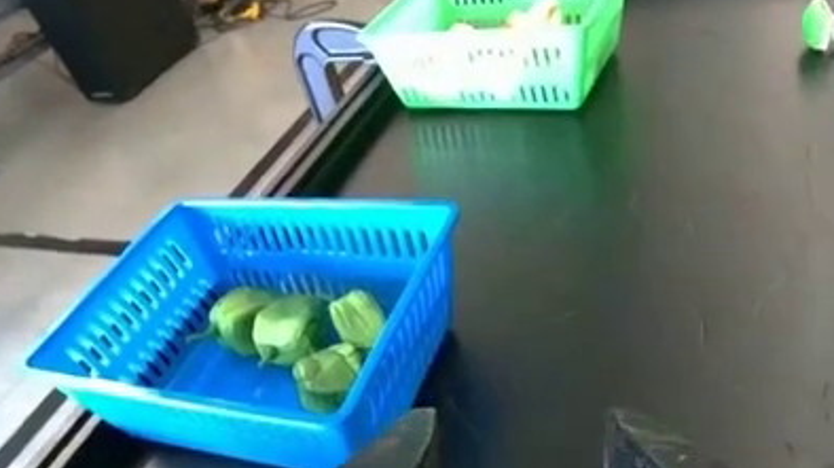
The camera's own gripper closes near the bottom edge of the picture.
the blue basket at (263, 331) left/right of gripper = left
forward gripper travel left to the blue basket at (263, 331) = 18 cm
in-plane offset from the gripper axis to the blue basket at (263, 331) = 10 cm left, 5 cm down
